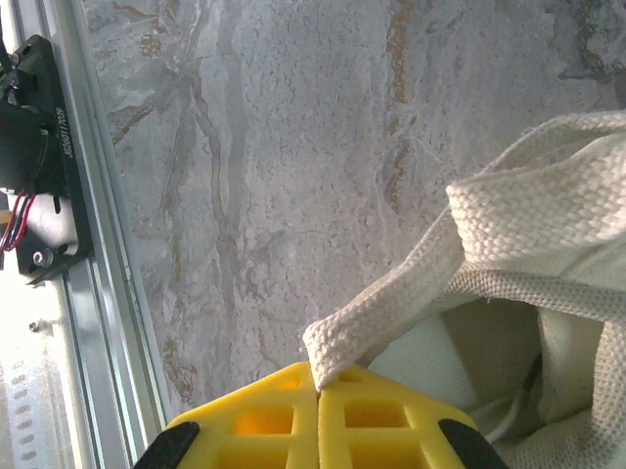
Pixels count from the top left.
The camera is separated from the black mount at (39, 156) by 27.4 centimeters.
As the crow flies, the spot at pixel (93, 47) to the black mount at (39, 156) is 9.5 centimeters.
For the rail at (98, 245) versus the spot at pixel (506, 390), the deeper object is the rail at (98, 245).
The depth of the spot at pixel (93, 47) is 29.4 centimeters.
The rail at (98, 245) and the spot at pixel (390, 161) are 21.1 centimeters apart.
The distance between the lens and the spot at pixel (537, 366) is 14.4 centimeters.
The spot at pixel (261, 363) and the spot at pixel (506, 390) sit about 11.8 centimeters from each other.
